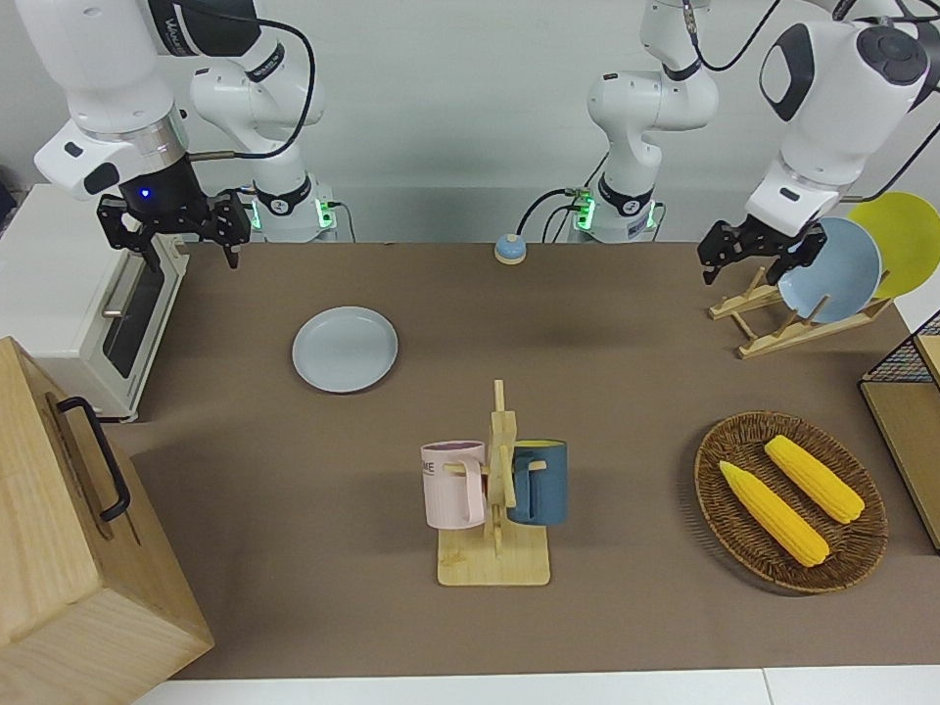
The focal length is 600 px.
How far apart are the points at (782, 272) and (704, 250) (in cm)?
11.9
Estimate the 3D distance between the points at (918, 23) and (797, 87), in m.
0.152
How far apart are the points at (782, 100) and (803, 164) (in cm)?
7.4
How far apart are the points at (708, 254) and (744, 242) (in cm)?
4.5
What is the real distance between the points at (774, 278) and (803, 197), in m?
0.205
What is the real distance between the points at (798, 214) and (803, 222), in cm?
1.0
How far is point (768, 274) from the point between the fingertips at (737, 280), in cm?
4.5
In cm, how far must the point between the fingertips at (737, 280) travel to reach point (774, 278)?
4.7
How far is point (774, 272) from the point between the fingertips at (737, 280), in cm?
4.8
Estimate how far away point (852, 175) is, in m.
0.645
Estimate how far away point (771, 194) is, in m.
0.663
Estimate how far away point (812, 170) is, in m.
0.645
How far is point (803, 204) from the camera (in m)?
0.653
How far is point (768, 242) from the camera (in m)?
0.772
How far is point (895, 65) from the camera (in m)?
0.553
